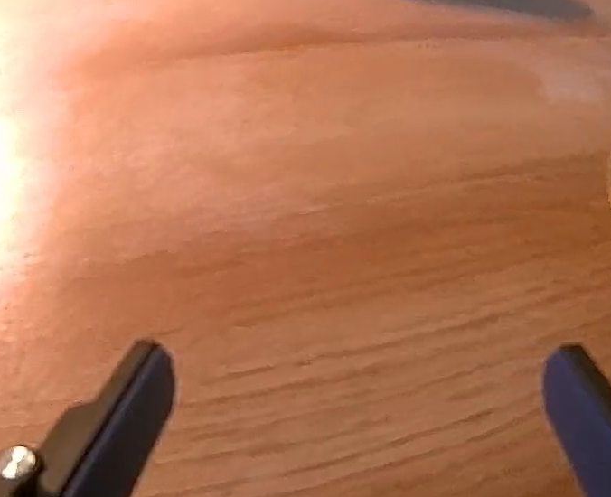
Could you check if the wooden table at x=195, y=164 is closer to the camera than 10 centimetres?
No.
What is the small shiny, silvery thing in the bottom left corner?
It looks like a screw head.
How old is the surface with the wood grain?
Can't tell from the photo.
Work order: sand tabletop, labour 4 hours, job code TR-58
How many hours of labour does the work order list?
4 hours
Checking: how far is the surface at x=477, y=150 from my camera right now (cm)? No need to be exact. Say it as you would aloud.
Twenty-two centimetres.
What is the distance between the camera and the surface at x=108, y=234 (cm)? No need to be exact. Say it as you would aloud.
Eighteen centimetres.
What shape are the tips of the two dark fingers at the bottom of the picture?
The tips of the fingers are rounded.
